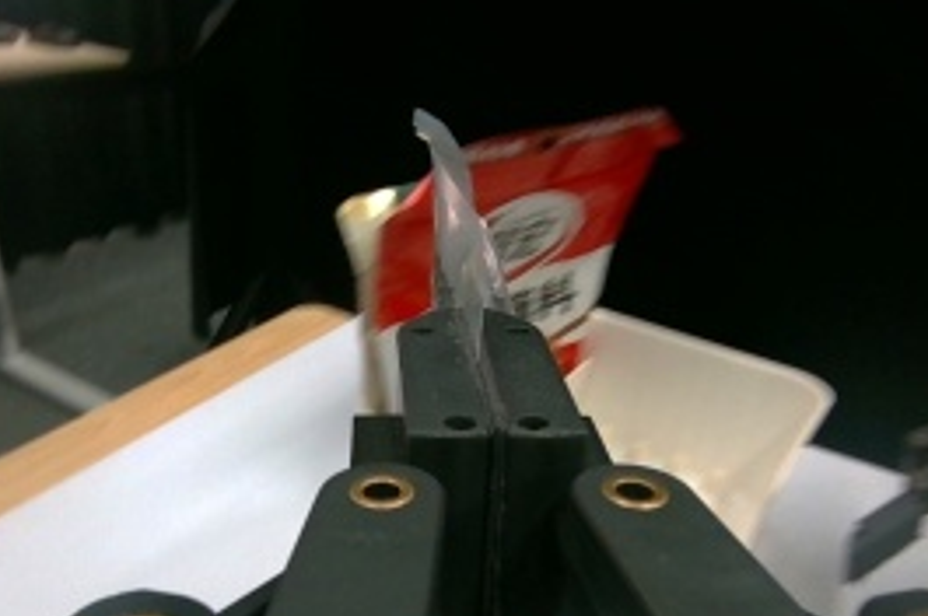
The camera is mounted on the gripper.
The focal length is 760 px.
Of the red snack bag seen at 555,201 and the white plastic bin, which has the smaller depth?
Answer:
the red snack bag
